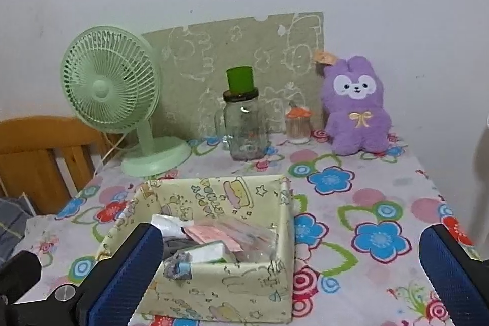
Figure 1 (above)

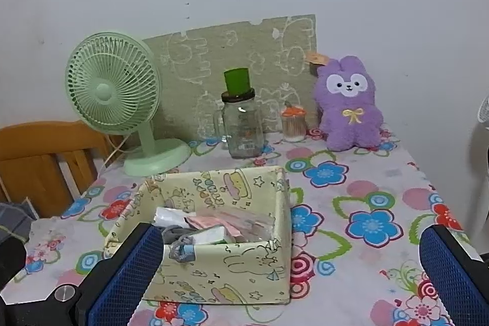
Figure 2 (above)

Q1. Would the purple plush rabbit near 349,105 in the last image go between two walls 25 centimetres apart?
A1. Yes.

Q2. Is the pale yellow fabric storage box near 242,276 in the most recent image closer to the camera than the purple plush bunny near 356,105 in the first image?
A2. Yes.

